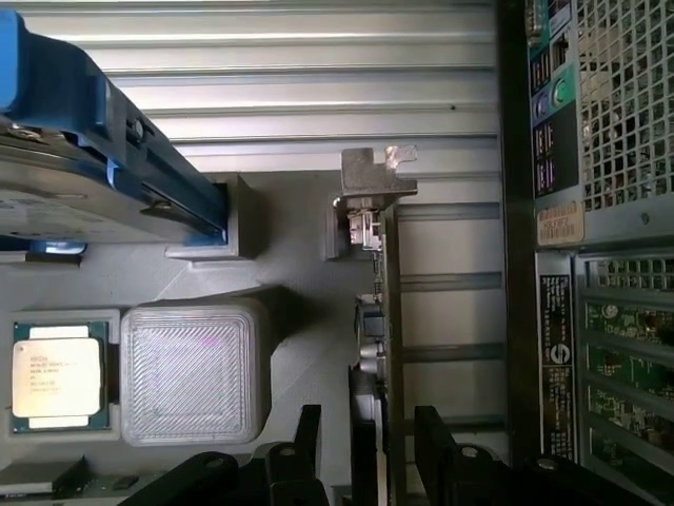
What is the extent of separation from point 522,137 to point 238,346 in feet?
0.646

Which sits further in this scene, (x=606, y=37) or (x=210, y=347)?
(x=606, y=37)

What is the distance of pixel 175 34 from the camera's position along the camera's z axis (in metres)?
0.235

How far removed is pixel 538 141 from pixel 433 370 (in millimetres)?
133

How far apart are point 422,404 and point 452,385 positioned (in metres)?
0.020

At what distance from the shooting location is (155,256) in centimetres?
22.1

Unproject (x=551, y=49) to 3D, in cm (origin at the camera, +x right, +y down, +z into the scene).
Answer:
(10.4, -10.1, 19.8)

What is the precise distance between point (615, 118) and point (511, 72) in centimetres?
7.8

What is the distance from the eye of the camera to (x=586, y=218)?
0.174 meters

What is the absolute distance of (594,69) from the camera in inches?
6.61

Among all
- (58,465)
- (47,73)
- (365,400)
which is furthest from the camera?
(58,465)

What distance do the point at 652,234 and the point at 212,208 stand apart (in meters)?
0.161

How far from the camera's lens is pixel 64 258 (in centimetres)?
21.0

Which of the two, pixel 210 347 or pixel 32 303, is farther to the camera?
pixel 32 303

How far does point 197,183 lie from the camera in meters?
0.148

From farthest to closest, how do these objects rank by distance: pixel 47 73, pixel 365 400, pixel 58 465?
pixel 58 465, pixel 365 400, pixel 47 73

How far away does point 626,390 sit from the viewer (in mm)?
184

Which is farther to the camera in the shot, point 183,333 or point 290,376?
point 290,376

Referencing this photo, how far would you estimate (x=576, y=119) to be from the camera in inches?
7.07

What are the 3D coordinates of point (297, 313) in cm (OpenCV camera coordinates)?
(-2.1, 3.0, 22.3)

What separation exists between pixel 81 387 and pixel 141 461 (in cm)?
5.0

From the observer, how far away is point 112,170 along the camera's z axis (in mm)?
91

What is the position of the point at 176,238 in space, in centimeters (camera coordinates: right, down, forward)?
(-7.7, -0.9, 19.9)
